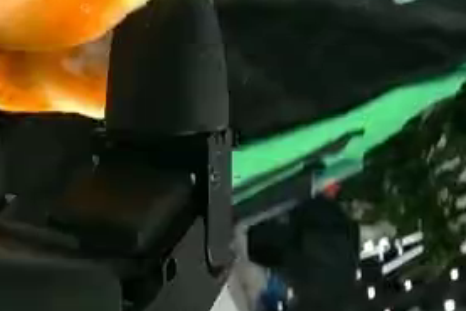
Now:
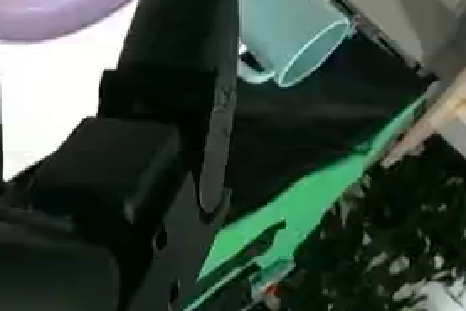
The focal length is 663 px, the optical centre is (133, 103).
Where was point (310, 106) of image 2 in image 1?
[420, 11]
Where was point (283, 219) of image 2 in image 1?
[361, 127]
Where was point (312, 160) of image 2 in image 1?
[408, 72]
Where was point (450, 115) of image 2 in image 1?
out of view
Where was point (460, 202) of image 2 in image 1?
out of view
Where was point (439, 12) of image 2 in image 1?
out of view
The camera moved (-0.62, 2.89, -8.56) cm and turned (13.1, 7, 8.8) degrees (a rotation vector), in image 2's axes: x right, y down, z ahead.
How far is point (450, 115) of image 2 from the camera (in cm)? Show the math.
In image 1: out of view, so can't triangulate
Depth by eye ≈ 213.0 cm
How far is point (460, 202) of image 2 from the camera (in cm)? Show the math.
In image 1: out of view, so can't triangulate
Depth by eye ≈ 367.6 cm
